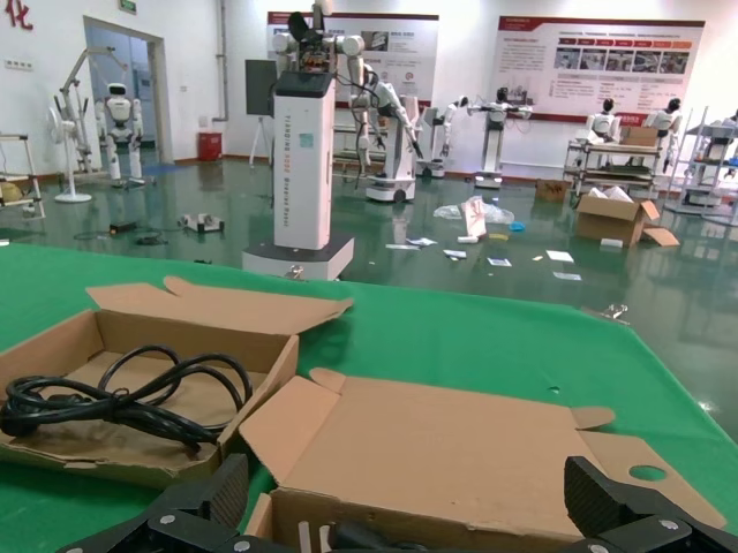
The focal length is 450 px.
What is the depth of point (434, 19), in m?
6.043
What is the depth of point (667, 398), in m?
0.518
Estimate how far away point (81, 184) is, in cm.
552.3
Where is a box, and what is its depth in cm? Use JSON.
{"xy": [251, 327], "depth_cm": 51.8}
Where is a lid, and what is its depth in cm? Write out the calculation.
Pixel: (221, 308)
Opposite edges: (88, 288), (329, 319)
Size in pixels = √((329 − 88)² + (319 − 288)²) = 243 px
Physical size ≈ 31.0 cm
Depth = focal length × physical size ÷ size in pixels = 450 × 31.0 ÷ 243 = 57.4 cm
